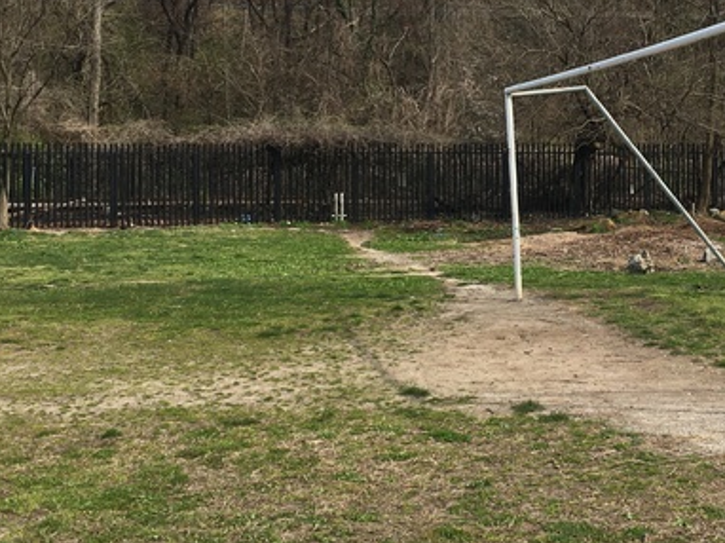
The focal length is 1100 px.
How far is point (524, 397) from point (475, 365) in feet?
4.62

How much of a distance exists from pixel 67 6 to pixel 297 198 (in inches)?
503

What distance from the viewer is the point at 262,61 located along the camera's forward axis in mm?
39687

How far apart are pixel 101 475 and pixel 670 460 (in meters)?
3.10

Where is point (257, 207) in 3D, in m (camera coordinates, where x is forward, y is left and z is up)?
(28.70, 2.65, 1.65)

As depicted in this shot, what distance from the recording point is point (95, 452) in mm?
6810

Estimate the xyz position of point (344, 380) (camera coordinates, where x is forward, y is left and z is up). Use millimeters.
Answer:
(8828, 128, -844)

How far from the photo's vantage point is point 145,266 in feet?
60.5

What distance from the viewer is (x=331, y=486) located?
588 cm

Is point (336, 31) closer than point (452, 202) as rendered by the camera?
No

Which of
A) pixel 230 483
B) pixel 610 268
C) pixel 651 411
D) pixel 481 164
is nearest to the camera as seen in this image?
pixel 230 483

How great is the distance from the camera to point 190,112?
40630 millimetres

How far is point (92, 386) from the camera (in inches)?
349

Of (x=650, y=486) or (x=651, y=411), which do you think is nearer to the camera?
(x=650, y=486)

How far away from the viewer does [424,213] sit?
2798 cm

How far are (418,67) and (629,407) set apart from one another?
33191 mm

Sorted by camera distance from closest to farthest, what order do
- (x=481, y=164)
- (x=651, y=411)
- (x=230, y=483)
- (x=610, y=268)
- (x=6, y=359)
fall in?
1. (x=230, y=483)
2. (x=651, y=411)
3. (x=6, y=359)
4. (x=610, y=268)
5. (x=481, y=164)

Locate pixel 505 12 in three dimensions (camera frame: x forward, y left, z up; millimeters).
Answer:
(27751, -3656, 6646)

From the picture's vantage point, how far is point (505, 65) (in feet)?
92.3

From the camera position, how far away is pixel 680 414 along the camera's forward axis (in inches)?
284

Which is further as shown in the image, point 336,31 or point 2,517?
point 336,31

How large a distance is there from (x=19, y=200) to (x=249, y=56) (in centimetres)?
1419

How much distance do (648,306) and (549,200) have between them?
50.6 feet
